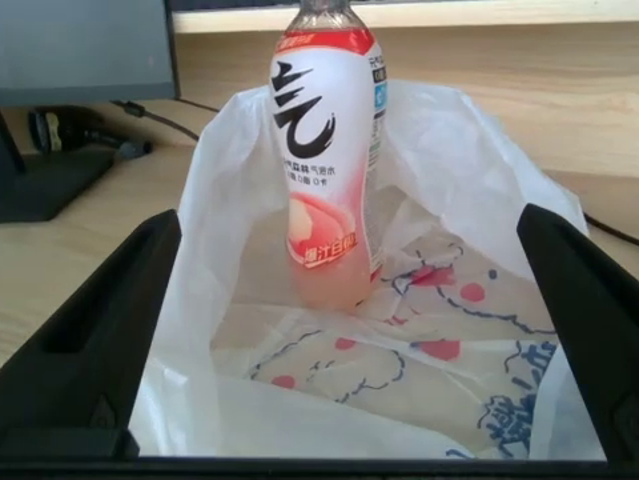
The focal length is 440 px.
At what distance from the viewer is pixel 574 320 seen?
9.3 cm

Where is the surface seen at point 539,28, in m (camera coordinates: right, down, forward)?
(0.217, -0.208, 0.430)

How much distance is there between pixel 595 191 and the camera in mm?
445

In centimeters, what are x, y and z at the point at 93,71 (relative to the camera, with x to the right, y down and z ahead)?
(-22.9, -17.1, 44.3)

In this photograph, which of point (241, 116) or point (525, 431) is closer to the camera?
point (525, 431)

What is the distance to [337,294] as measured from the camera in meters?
0.298

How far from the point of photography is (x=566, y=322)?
0.096 metres

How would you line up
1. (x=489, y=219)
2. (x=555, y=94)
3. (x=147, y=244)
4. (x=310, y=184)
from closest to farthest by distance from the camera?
(x=147, y=244), (x=310, y=184), (x=489, y=219), (x=555, y=94)

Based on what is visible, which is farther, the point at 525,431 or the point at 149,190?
the point at 149,190

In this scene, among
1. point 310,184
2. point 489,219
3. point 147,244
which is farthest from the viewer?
point 489,219

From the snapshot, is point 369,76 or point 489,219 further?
point 489,219

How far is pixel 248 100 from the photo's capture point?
0.301 meters

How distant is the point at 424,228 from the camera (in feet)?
1.194

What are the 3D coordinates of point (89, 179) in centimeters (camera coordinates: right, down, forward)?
(-27.5, -7.2, 52.3)

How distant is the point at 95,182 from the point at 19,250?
147 millimetres

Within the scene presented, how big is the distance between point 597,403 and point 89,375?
0.094 metres

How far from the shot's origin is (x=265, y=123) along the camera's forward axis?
1.021ft

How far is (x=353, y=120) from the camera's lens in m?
0.235

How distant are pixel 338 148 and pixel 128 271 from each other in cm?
16.4

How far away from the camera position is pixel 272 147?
0.322 m

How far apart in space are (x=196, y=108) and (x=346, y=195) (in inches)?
15.68

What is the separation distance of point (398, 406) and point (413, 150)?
6.79 inches

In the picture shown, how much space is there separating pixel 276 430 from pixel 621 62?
1.511ft
